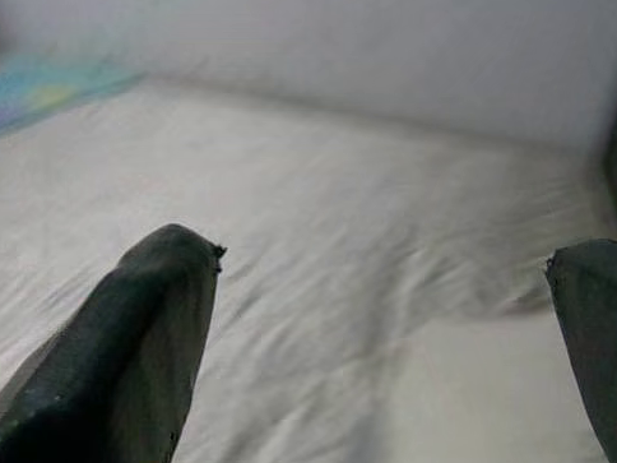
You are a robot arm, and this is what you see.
<question>Compute the depth of the pillow at x=471, y=429 in camera coordinates.</question>
<answer>32.9 cm.</answer>
<question>Say the depth of the surface at x=432, y=268.</question>
<answer>72.9 cm.</answer>
<question>Could you work out the distance between the surface at x=520, y=422 and the pillow at x=471, y=429?</question>
<answer>3.2 cm.</answer>
<question>distance from camera to the surface at x=472, y=293?</question>
<answer>68.5 cm.</answer>
<question>What's the camera-distance offset of the surface at x=268, y=459 beyond the surface at x=609, y=258?</question>
<answer>38.9 cm.</answer>
<question>What's the camera's distance to the surface at x=194, y=444?</question>
<answer>48.2 cm.</answer>
<question>What's the range from the camera to the surface at x=46, y=184?</question>
<answer>88.5 cm.</answer>
<question>Guess how far the surface at x=520, y=422 is from the lens.</question>
<answer>32.3 cm.</answer>
